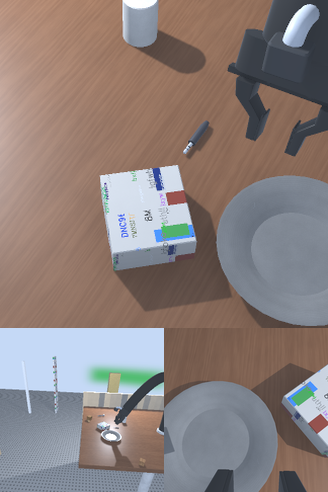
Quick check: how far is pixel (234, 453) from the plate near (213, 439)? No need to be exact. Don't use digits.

thirty-one millimetres

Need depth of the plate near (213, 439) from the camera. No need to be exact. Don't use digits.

one hundred eighty-eight millimetres

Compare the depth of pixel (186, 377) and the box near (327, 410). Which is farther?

pixel (186, 377)

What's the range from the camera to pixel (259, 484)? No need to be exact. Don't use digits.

one hundred fifty-five millimetres

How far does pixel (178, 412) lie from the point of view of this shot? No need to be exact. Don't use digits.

one hundred ninety-four millimetres

